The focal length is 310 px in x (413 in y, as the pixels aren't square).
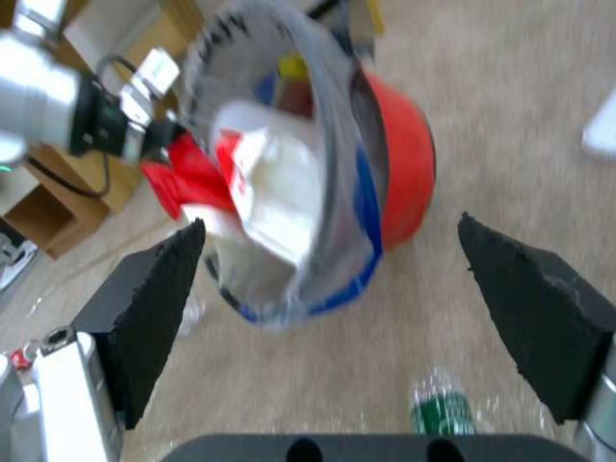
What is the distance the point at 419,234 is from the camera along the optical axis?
485mm

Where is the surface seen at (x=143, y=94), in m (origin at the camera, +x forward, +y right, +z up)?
(0.367, -0.190, 0.119)

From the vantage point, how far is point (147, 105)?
1.207 ft

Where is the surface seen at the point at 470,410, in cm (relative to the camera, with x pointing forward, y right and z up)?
(32.2, 17.0, -14.1)

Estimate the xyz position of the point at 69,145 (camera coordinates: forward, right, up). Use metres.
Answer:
(0.333, -0.250, 0.067)

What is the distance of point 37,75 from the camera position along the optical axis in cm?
30.9

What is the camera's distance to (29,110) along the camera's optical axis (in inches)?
12.13

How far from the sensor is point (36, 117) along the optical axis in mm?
312

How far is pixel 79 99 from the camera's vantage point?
325 mm

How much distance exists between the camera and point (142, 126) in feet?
1.184

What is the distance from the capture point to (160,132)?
0.368 m

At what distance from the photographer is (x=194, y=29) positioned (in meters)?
1.347
